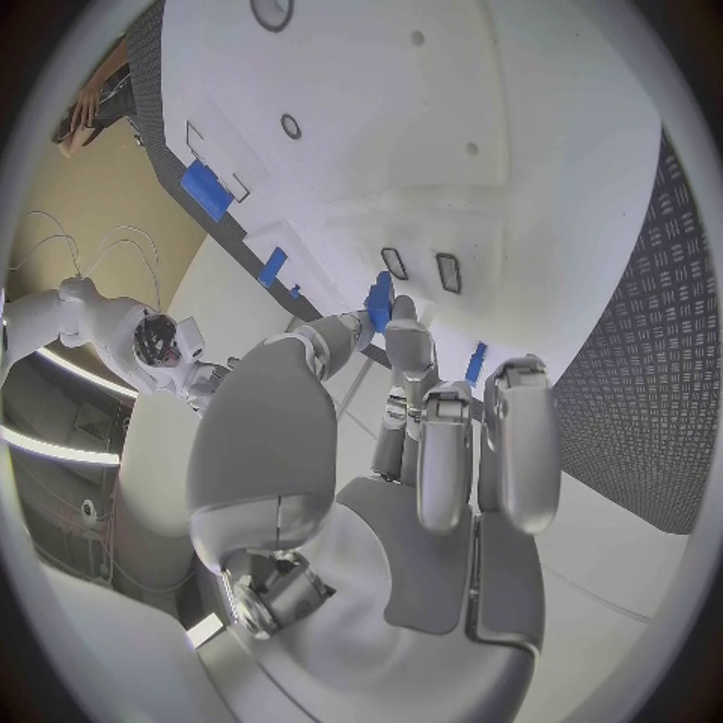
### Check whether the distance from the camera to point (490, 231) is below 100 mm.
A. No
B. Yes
B

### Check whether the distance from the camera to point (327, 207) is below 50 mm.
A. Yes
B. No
B

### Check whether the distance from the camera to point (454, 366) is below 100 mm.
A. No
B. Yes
A

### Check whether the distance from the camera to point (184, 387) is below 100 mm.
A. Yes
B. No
B

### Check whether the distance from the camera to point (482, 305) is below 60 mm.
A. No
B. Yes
A

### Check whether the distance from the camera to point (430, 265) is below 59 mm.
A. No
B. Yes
A

